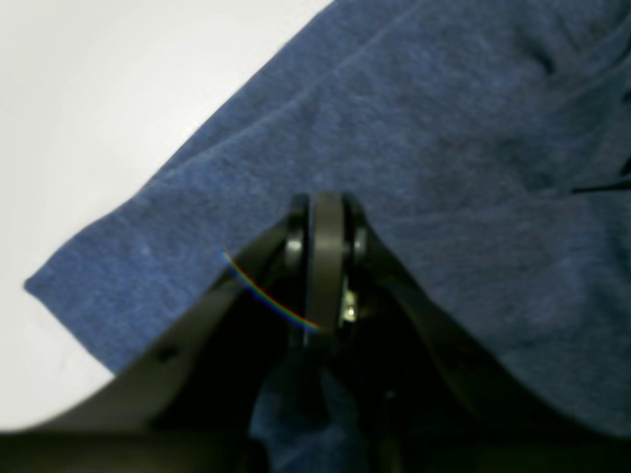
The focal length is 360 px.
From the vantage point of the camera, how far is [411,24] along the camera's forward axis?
145 millimetres

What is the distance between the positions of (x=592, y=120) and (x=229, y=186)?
149 millimetres

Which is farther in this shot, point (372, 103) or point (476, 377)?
point (372, 103)

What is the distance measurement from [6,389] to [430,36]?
0.712 ft

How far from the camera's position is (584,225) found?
139 mm

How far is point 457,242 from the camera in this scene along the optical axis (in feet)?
0.44

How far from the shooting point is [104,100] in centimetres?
15.0

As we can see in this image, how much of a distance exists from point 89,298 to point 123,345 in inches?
0.79

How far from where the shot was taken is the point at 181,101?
152 mm

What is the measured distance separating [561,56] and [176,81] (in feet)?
0.53

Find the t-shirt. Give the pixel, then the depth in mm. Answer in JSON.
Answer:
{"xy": [489, 217], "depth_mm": 136}

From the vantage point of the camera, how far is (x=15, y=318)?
14.1 centimetres

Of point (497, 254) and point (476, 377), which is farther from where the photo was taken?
point (497, 254)

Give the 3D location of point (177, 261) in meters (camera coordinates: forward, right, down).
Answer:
(0.125, -0.048, 0.009)

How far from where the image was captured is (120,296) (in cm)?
12.3

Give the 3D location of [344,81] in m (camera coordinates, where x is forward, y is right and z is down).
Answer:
(0.141, 0.012, -0.061)

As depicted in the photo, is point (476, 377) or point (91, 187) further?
point (91, 187)

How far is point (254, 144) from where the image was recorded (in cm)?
13.2
